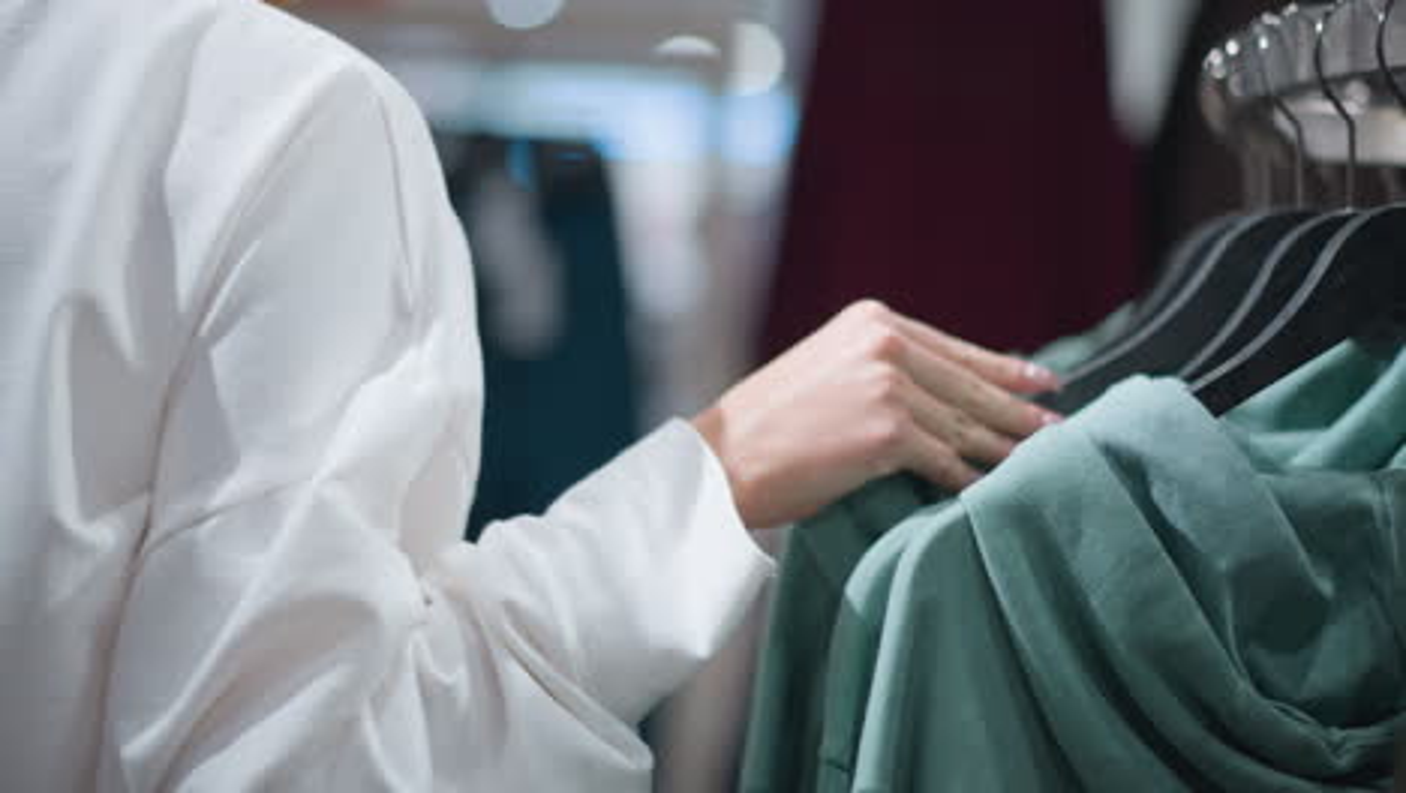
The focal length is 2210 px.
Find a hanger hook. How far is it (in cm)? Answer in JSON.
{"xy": [1278, 97], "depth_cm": 113.4}
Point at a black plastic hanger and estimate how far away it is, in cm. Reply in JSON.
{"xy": [1185, 310], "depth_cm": 114.8}
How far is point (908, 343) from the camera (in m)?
1.09
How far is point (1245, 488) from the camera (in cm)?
96.9
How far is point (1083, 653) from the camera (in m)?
1.00
